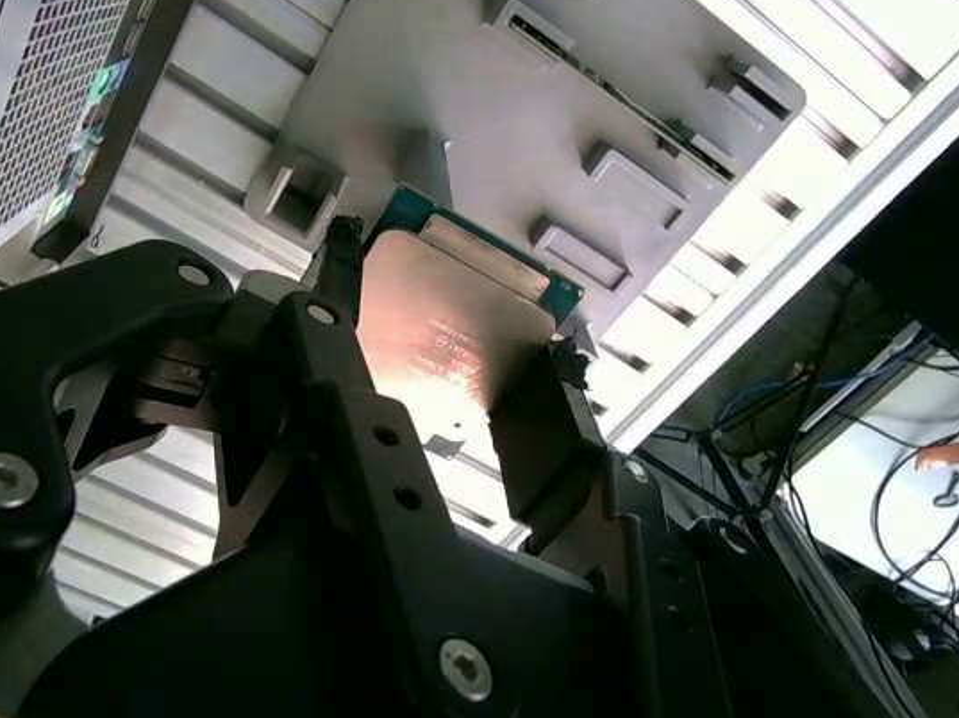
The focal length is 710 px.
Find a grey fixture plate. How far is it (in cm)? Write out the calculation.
Pixel: (415, 61)
Edges: (348, 6), (715, 206)
Apparent size = √((715 - 348)² + (206 - 6)²) = 418 px
True size ≈ 21.6 cm
Distance from the camera = focal length · true size / apparent size = 710 · 21.6 / 418 = 36.7 cm
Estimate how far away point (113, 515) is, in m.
0.517
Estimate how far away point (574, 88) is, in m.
0.349
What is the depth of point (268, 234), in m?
0.401
